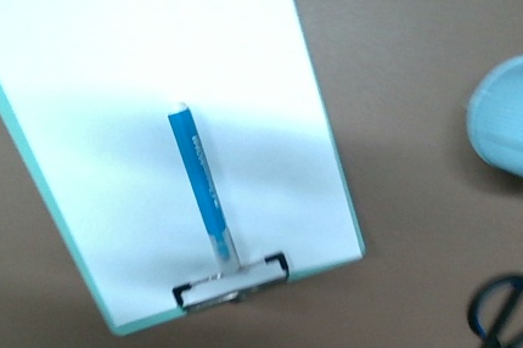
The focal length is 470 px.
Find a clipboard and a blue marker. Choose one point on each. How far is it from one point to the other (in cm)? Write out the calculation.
Clipboard: at (85, 40), depth ≈ 32.3 cm
Blue marker: at (183, 124), depth ≈ 33.3 cm
Difference in the image plane ≈ 8.7 cm
Depth difference = 33.3 − 32.3 = 1.0 cm
Total distance = √(difference in the image plane² + depth difference²) = √(8.7² + 1.0²) = 8.8 cm
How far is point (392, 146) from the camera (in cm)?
35.0
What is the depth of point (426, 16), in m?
0.320
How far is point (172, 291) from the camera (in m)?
0.385
